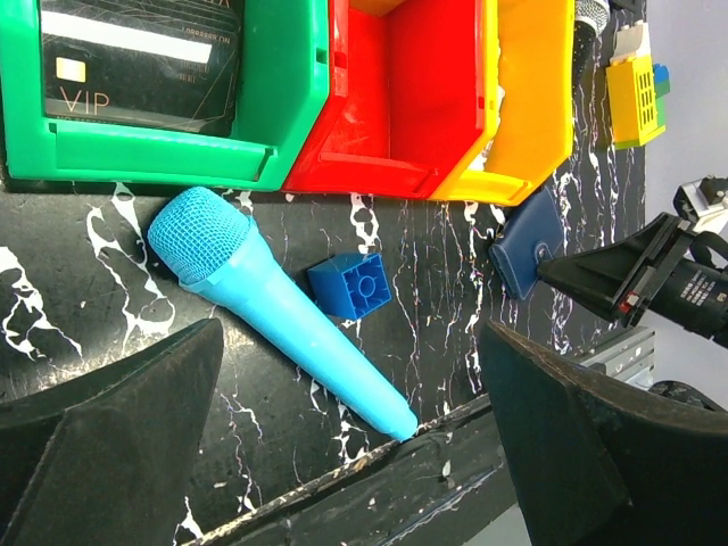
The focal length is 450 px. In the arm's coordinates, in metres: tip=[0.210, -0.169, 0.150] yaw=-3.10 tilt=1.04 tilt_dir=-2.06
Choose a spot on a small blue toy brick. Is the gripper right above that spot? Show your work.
Small blue toy brick: pixel (349, 283)
Going straight down, the gripper lands at: (219, 305)
Offset right in the picture ≈ 0.082 m
Offset up in the picture ≈ 0.010 m
Picture right, in the arm's axes = (cos(yaw), sin(yaw)) = (cos(-3.10), sin(-3.10)) = (-0.999, -0.042)
Picture up, in the arm's axes = (-sin(yaw), cos(yaw)) = (0.042, -0.999)
Move = offset right × picture right + offset up × picture up = 0.082 × (-0.999, -0.042) + 0.010 × (0.042, -0.999) = (-0.081, -0.013) m
Target = tip + move = (0.210, -0.169) + (-0.081, -0.013) = (0.129, -0.182) m
Distance to move = √((-0.081)² + (-0.013)²) = 0.082 m
Lined up (within 0.02 m)? 0.082 ≥ 0.02, so no
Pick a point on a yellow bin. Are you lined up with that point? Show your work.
Yellow bin: pixel (535, 137)
Going straight down, the gripper lands at: (219, 305)
Offset right in the picture ≈ 0.263 m
Offset up in the picture ≈ 0.129 m
Picture right, in the arm's axes = (cos(yaw), sin(yaw)) = (cos(-3.10), sin(-3.10)) = (-0.999, -0.042)
Picture up, in the arm's axes = (-sin(yaw), cos(yaw)) = (0.042, -0.999)
Move = offset right × picture right + offset up × picture up = 0.263 × (-0.999, -0.042) + 0.129 × (0.042, -0.999) = (-0.257, -0.140) m
Target = tip + move = (0.210, -0.169) + (-0.257, -0.140) = (-0.047, -0.309) m
Distance to move = √((-0.257)² + (-0.140)²) = 0.293 m
Lined up (within 0.02 m)? 0.293 ≥ 0.02, so no
